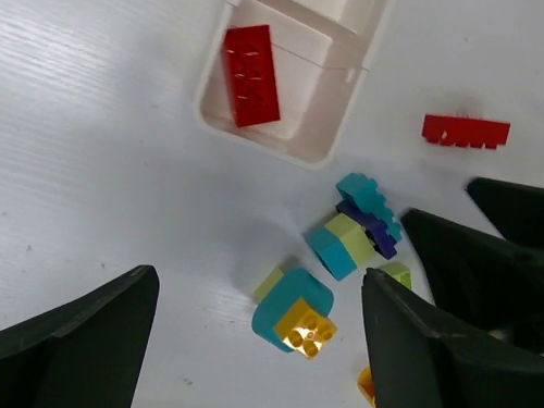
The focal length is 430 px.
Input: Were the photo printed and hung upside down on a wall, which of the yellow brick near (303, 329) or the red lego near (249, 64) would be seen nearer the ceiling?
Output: The yellow brick
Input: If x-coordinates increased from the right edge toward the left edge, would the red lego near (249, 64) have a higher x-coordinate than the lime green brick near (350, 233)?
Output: Yes
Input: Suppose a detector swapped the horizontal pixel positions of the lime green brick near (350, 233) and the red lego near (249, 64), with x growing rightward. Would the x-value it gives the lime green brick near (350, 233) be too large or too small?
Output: Too small
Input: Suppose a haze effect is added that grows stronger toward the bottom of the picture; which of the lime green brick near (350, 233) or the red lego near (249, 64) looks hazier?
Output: The lime green brick
